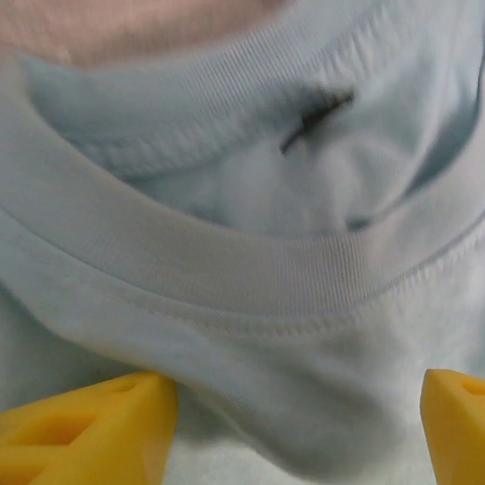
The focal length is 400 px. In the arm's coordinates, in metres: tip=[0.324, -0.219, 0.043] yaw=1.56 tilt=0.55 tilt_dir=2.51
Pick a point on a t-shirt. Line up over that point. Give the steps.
T-shirt: at (302, 212)
Spot straight below the gripper: (284, 376)
Offset right in the image ≈ 0.009 m
Offset up in the image ≈ 0.044 m
Image right, in the arm's axes = (cos(yaw), sin(yaw)) = (cos(1.56), sin(1.56)) = (0.011, 1.000)
Image up, in the arm's axes = (-sin(yaw), cos(yaw)) = (-1.000, 0.011)
Move = offset right × image right + offset up × image up = 0.009 × (0.011, 1.000) + 0.044 × (-1.000, 0.011) = (-0.044, 0.009) m
New position = tip + move = (0.324, -0.219) + (-0.044, 0.009) = (0.280, -0.210) m
Length of the move = √((-0.044)² + 0.009²) = 0.045 m
Already lined up (within 0.02 m)? 0.045 ≥ 0.02, so no
